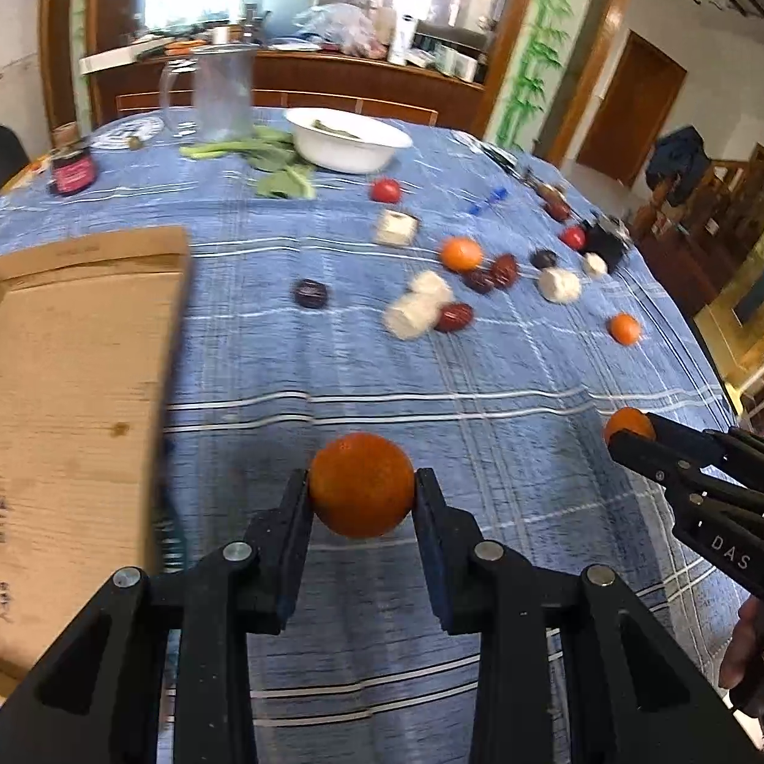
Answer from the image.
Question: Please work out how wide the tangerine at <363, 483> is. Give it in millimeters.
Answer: about 31 millimeters

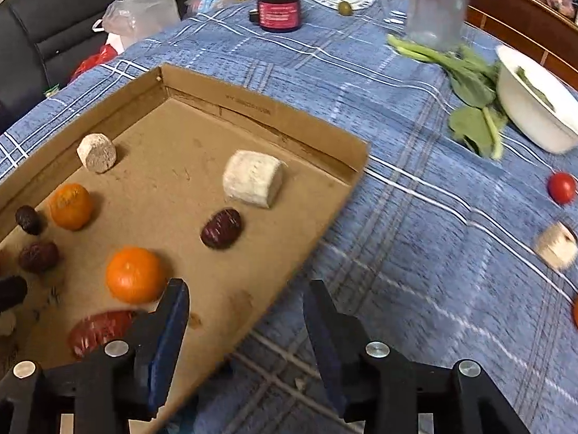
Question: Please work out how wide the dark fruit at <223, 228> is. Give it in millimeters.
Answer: about 19 millimeters

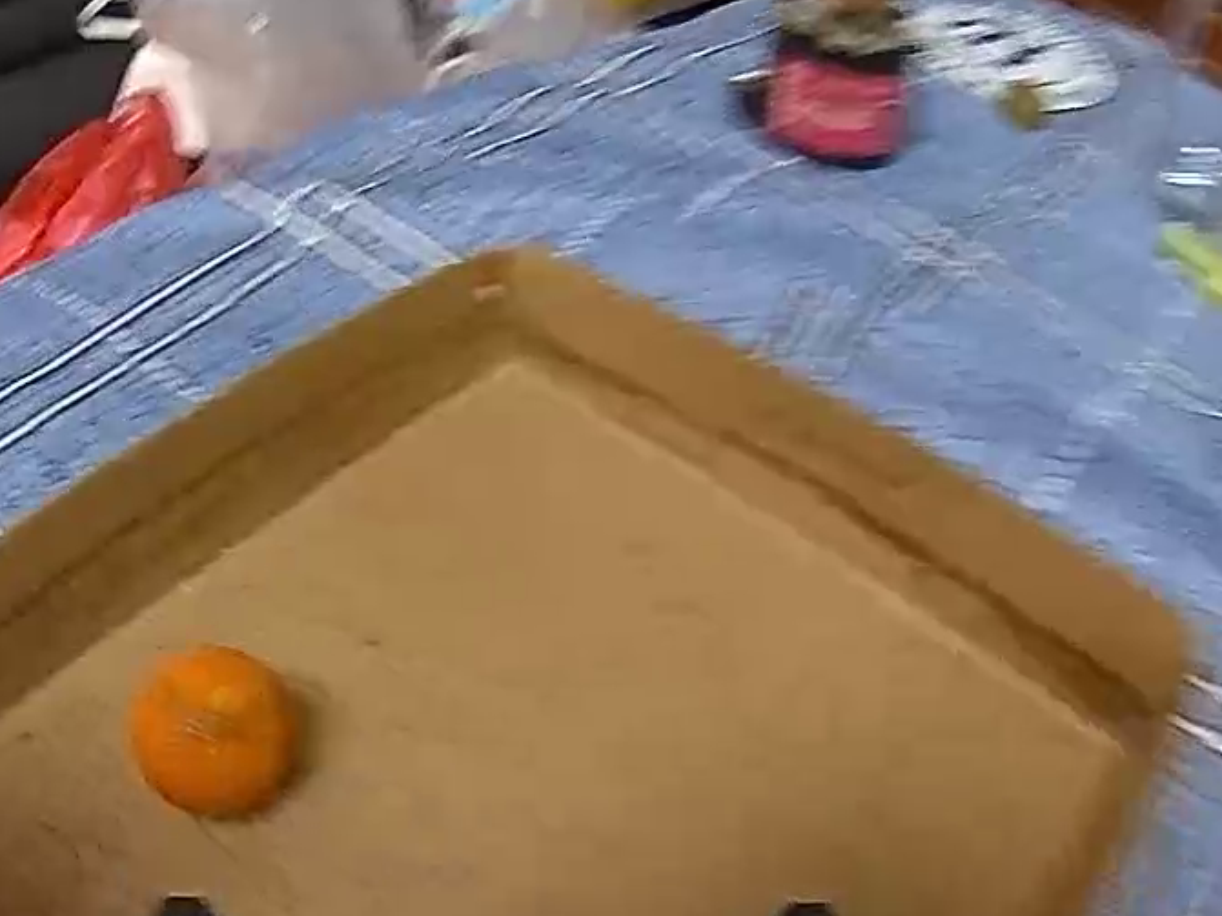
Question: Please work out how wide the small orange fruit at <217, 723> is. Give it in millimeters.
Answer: about 33 millimeters

